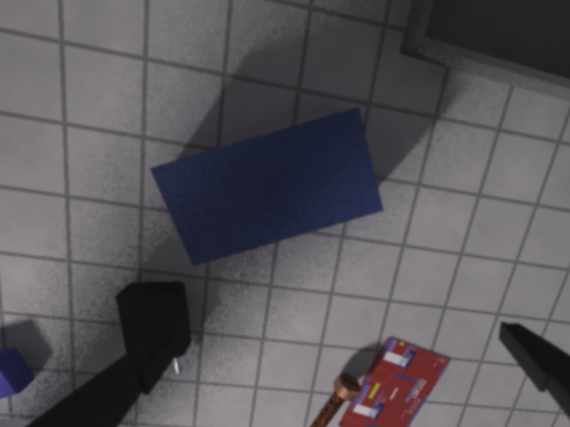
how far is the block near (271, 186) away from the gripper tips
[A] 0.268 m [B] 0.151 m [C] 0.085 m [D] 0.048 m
[C]
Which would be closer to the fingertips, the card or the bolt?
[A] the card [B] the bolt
[B]
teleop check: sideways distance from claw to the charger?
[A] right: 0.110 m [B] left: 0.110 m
[B]
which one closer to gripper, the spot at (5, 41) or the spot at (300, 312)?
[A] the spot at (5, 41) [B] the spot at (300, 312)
[B]
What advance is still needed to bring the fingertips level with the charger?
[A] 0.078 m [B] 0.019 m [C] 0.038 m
[A]
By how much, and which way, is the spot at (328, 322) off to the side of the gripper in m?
Left: 0.007 m
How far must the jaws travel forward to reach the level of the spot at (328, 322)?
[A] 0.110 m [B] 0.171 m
[A]
